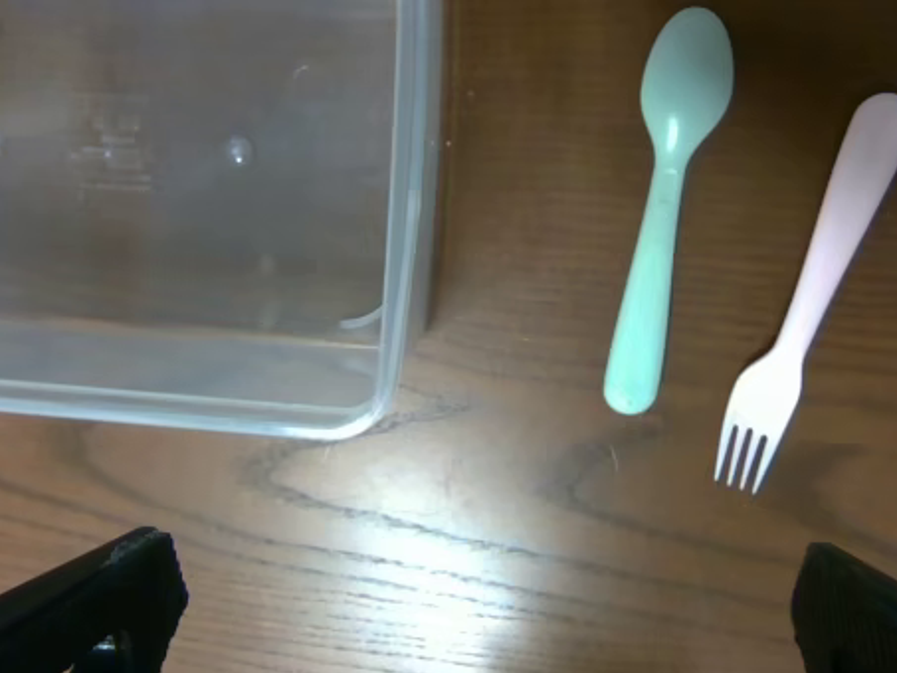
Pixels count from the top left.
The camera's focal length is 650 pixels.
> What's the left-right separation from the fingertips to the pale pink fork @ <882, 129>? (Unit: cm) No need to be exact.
15cm right or so.
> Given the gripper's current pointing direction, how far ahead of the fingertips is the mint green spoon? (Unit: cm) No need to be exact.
The mint green spoon is 19cm ahead.
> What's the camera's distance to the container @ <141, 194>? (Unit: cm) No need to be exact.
Approximately 28cm.
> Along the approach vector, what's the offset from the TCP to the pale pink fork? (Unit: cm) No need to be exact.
Roughly 18cm.
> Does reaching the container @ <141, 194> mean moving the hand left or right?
For the container @ <141, 194>, it's left.
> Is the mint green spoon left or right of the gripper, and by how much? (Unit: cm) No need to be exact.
Close to 8cm right.
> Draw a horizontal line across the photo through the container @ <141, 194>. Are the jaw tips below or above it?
The jaw tips appear below the container @ <141, 194> in the photo.
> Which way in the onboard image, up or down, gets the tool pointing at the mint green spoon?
The gripper should go up.
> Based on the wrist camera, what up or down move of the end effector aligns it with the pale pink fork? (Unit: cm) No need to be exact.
You need 5cm up.
